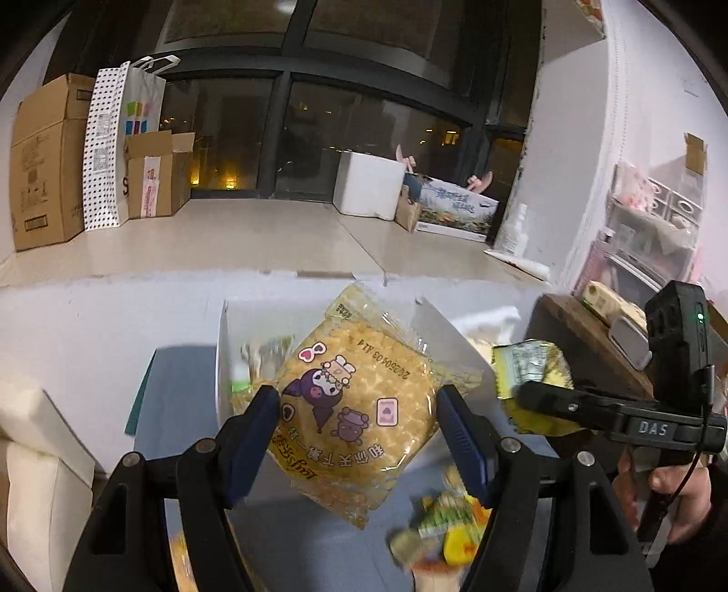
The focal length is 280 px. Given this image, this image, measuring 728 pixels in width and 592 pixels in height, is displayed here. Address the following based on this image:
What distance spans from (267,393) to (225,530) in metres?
0.063

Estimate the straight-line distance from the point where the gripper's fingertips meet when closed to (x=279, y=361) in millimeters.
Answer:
195

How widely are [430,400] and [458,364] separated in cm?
25.6

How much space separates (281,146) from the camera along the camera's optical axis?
74.2 cm

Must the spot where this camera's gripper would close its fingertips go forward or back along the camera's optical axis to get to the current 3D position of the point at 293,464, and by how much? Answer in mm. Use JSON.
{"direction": "back", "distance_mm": 29}

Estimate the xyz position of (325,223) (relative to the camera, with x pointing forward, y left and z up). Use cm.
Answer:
(64.2, 8.0, 22.0)

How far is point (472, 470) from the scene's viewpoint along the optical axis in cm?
7.0

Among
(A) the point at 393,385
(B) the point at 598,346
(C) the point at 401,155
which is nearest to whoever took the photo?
(A) the point at 393,385

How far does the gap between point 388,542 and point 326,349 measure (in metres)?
0.234

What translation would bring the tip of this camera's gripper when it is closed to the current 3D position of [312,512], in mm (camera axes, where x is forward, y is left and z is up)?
(101, 47, -166)

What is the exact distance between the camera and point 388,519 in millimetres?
237

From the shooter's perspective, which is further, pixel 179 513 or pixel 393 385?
pixel 179 513

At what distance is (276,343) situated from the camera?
0.330m

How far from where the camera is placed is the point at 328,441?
0.105 meters

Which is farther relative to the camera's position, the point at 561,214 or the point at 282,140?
the point at 282,140

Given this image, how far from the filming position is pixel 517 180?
0.724m

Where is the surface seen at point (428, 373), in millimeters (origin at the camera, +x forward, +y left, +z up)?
(120, -31, -26)

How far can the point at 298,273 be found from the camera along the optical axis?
397mm

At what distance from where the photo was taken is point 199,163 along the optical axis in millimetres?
676

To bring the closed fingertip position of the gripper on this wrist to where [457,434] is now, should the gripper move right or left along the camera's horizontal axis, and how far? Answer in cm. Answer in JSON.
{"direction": "right", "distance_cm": 3.4}

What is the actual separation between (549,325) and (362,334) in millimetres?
819

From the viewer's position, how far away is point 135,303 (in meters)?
0.319

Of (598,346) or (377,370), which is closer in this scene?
(377,370)

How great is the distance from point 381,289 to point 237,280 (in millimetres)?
224

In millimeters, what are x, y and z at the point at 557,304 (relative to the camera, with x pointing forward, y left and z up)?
(575, -497, 28)

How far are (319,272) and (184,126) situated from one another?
0.728 metres

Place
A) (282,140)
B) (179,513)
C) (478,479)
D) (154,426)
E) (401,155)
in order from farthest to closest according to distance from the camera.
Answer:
1. (401,155)
2. (282,140)
3. (154,426)
4. (179,513)
5. (478,479)
